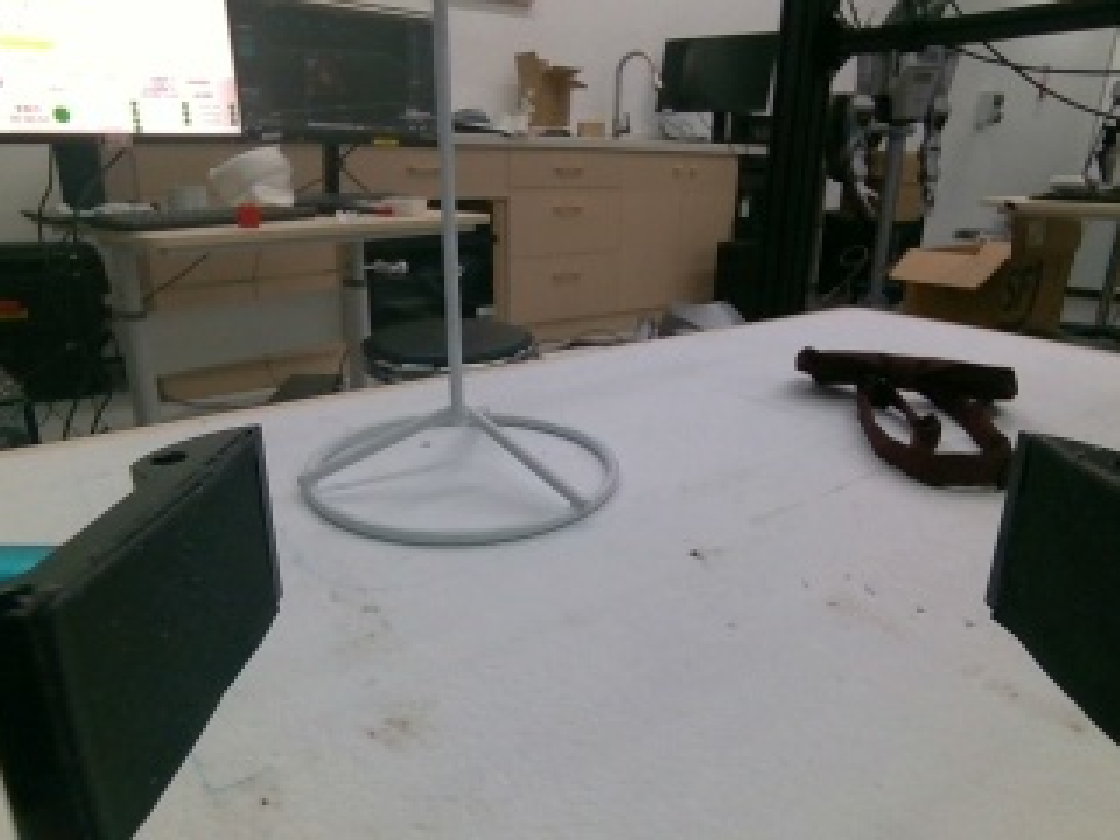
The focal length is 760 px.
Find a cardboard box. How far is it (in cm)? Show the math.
Pixel: (985, 285)
Edges: (901, 262), (1065, 278)
Size in the image = √((1065 − 901)² + (278 − 262)²) = 165 px
Actual size ≈ 51.4 cm
Depth = focal length × actual size / size in the image = 760 × 51.4 / 165 = 236.8 cm
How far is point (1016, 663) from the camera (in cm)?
21.9
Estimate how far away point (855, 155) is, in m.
3.528
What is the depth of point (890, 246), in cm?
364.5
